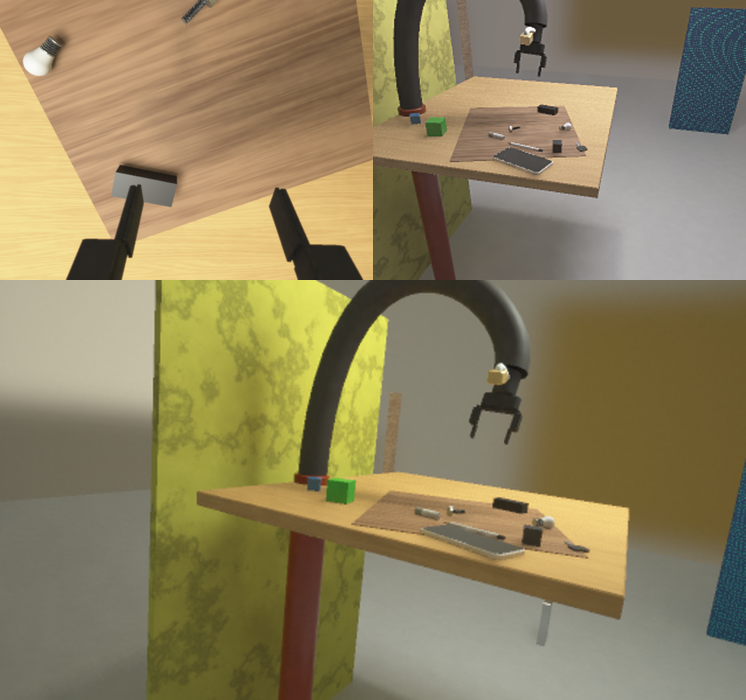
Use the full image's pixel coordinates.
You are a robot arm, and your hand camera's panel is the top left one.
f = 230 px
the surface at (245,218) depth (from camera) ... 0.295m
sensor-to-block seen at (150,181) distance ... 0.249m
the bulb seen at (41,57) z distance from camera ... 0.213m
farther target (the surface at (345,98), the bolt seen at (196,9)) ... the surface at (345,98)
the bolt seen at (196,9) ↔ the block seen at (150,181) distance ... 0.181m
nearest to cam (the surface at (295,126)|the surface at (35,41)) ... the surface at (35,41)
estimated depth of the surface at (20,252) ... 0.289m
